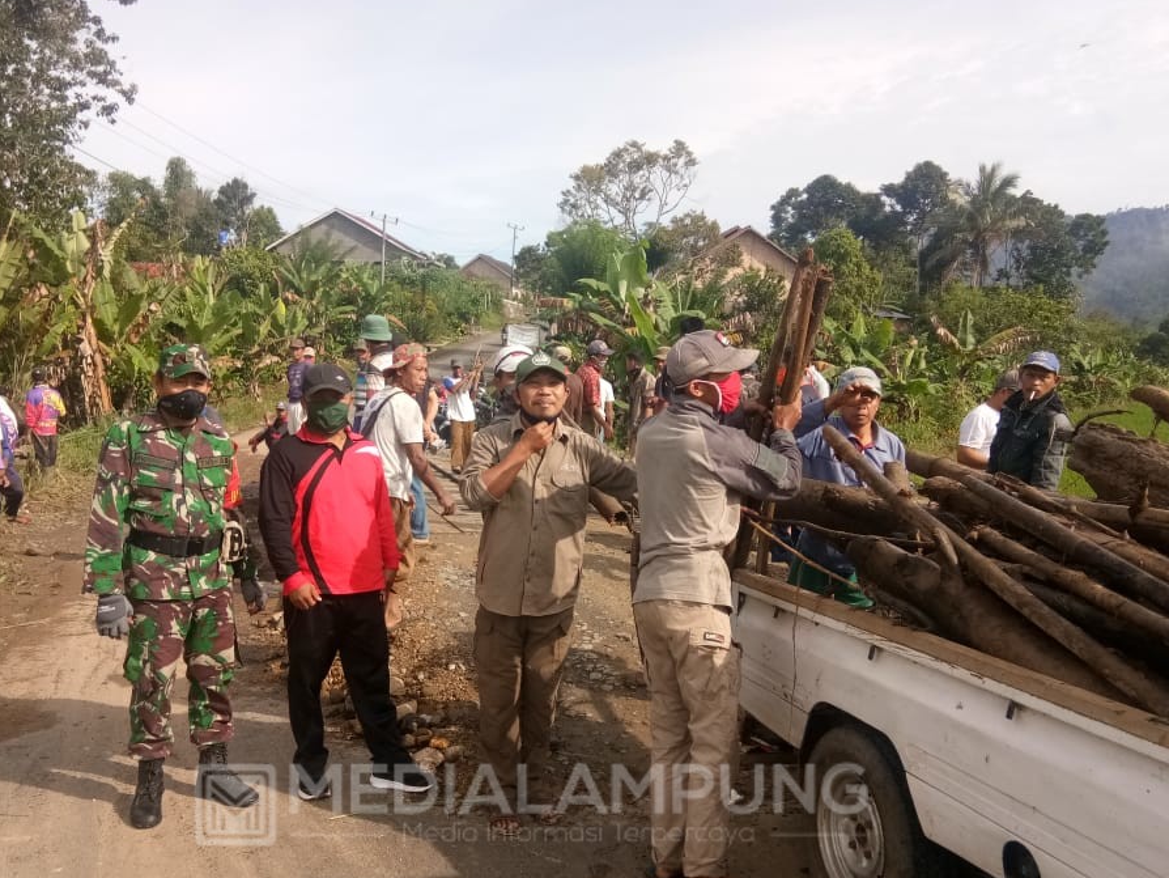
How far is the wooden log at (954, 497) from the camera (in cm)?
373.0
